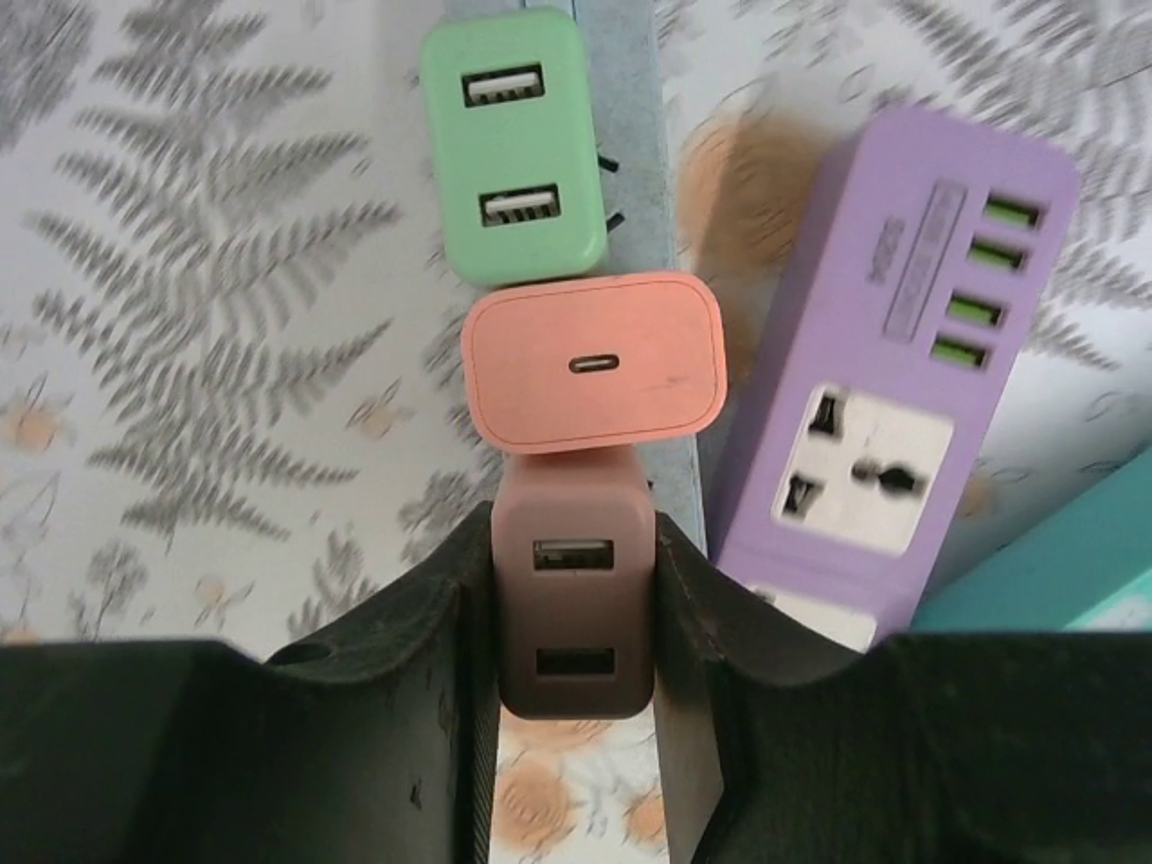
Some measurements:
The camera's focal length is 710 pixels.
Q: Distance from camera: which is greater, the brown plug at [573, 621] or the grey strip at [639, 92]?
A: Out of the brown plug at [573, 621] and the grey strip at [639, 92], the one further from the camera is the grey strip.
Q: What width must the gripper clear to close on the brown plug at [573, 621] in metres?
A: The breadth of the brown plug at [573, 621] is about 0.025 m.
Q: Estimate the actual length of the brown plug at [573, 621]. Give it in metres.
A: The overall length of the brown plug at [573, 621] works out to 0.044 m.
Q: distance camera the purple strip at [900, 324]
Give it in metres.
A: In camera coordinates, the purple strip at [900, 324] has a depth of 0.156 m.
